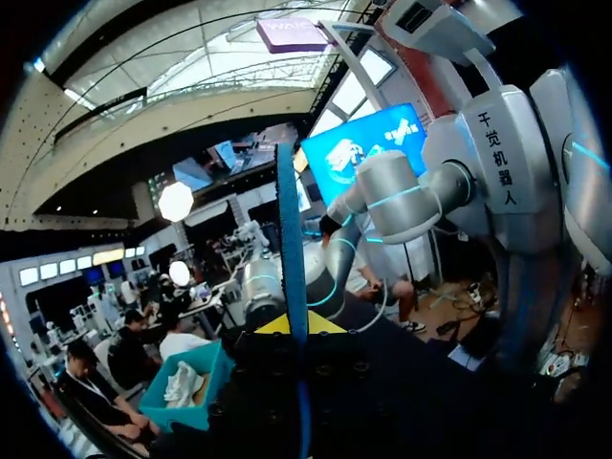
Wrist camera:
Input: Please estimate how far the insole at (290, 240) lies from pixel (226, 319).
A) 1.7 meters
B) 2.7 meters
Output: B
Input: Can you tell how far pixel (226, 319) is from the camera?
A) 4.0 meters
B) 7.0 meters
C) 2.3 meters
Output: C
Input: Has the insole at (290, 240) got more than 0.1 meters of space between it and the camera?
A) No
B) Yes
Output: A
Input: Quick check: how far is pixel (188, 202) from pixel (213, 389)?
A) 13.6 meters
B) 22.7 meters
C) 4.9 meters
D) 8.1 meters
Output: C
